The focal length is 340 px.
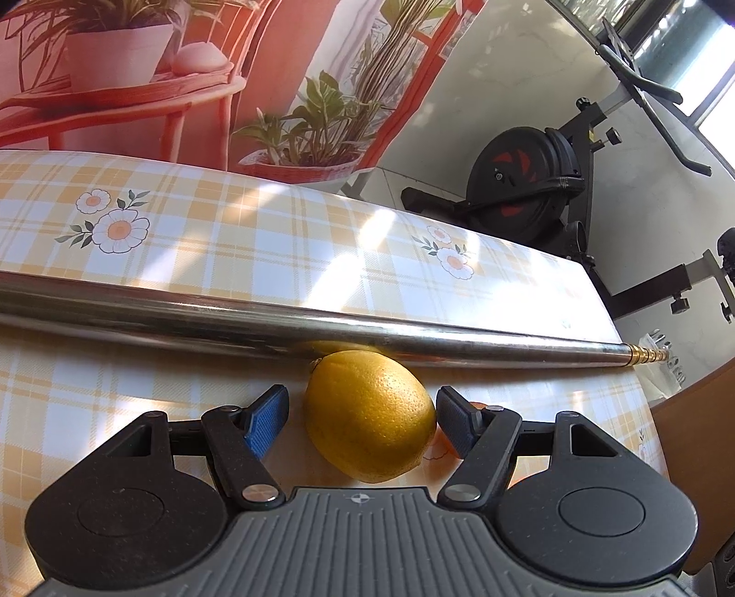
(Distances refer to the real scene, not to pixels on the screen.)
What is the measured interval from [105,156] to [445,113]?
48.35 inches

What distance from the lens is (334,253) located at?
24.3 cm

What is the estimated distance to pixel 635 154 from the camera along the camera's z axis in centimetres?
84.4

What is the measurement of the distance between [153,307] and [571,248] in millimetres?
786

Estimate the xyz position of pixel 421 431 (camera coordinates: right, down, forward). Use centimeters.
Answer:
(2.5, 5.0, 13.4)

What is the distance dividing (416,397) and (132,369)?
0.438 feet

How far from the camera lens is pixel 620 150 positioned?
2.916ft

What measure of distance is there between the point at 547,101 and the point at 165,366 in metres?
1.519

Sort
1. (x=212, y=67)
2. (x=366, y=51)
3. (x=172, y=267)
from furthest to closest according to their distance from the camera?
(x=366, y=51) > (x=212, y=67) > (x=172, y=267)

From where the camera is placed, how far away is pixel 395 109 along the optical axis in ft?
2.296

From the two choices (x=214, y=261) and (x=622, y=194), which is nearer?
(x=214, y=261)

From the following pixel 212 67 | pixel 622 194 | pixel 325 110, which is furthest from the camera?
pixel 622 194

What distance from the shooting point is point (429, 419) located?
139 mm

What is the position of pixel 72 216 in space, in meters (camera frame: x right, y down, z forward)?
(-0.190, -0.063, 0.161)

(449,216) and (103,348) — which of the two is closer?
(103,348)

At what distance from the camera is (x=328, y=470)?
0.513 feet

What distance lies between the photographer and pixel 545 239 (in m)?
0.955

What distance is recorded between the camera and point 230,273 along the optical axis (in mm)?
195

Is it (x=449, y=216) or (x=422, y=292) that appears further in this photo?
(x=449, y=216)

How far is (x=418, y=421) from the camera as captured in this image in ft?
0.443

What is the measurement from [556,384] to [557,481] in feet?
0.831

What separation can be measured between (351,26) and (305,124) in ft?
0.728

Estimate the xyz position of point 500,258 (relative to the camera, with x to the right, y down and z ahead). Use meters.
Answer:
(0.151, -0.058, 0.350)
